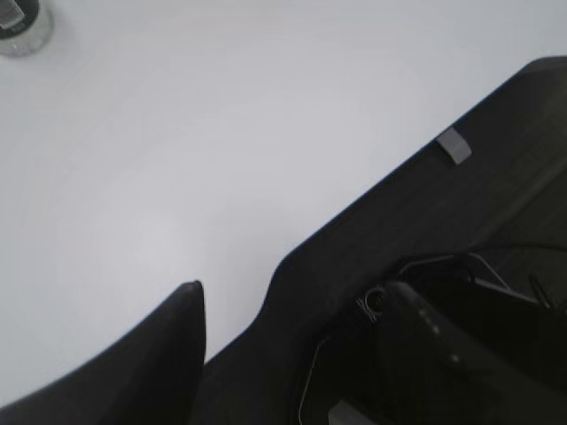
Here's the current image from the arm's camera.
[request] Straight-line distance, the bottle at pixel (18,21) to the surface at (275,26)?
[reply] Roughly 8.3 inches
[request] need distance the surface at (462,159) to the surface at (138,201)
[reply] Roughly 38.8 inches
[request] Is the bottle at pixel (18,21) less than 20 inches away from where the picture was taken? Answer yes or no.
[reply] Yes
